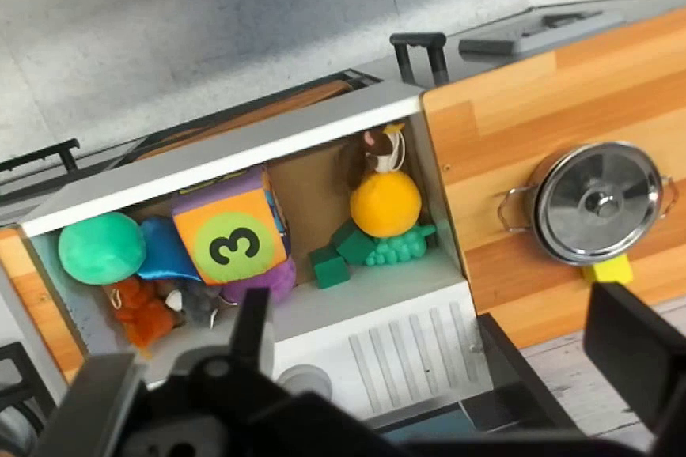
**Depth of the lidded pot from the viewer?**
Roughly 16.9 inches.

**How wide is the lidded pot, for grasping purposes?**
Roughly 3.8 inches.

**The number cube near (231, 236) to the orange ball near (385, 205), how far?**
Roughly 5.1 inches.

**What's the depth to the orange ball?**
Roughly 19.2 inches.

